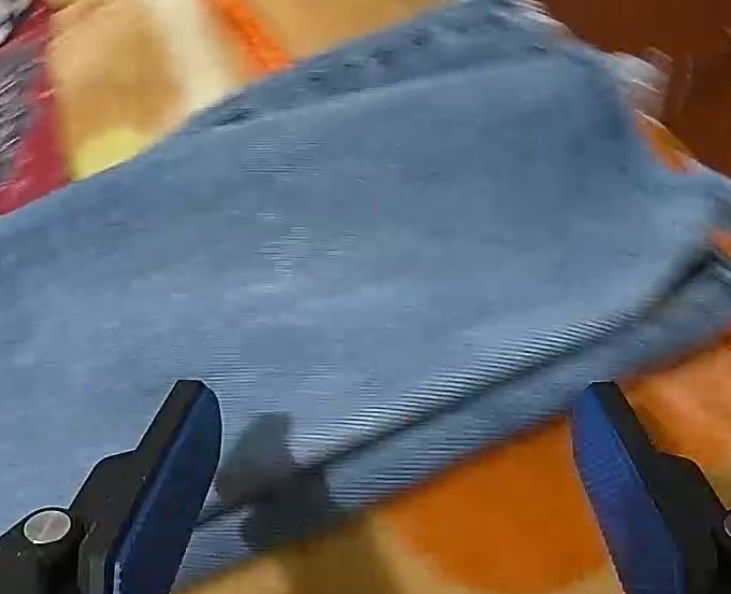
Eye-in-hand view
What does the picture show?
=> A gripper is over a folded piece of blue denim lying on a colourful orange and yellow fabric.
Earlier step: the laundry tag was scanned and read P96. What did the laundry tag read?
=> P96
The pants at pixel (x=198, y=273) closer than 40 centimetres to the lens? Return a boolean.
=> True
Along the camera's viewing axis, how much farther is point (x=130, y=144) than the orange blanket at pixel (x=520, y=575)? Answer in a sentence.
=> Depth-wise, point (x=130, y=144) exceeds the orange blanket at pixel (x=520, y=575) by 11.3 centimetres.
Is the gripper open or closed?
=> The gripper is open.
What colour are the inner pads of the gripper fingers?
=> Dark blue
